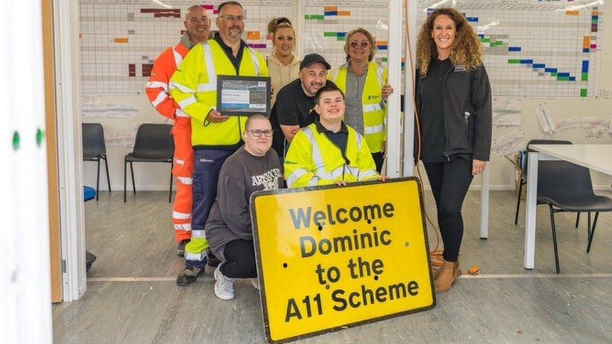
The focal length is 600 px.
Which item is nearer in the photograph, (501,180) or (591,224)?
(591,224)

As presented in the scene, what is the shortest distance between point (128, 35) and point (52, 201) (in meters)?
3.71

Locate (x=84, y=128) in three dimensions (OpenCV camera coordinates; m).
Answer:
(-2.34, -0.46, 6.37)

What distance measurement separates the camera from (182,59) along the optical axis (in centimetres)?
377

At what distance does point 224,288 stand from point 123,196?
135 inches

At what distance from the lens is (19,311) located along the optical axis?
0.71 m

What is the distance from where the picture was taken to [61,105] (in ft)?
10.0

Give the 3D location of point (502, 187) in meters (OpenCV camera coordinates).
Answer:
(2.21, 0.17, 6.80)

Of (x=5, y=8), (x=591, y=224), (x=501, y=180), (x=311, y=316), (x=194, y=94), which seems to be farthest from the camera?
(x=501, y=180)

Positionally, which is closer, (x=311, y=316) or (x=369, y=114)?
(x=311, y=316)

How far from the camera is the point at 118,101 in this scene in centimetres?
653

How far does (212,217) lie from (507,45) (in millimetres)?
4561

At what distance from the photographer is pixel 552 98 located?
21.8 feet

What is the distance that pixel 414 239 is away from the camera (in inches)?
123

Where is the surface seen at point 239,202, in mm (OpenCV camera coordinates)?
(-337, 152, 3053)

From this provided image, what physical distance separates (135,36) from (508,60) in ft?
13.1

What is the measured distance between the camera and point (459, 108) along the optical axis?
3.26m

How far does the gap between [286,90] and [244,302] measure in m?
1.27

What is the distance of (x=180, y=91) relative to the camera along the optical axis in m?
3.44

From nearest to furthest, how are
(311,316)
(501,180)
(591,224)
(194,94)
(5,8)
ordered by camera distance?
(5,8), (311,316), (194,94), (591,224), (501,180)

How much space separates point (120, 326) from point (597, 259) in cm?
305

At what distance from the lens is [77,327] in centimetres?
284

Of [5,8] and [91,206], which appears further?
[91,206]
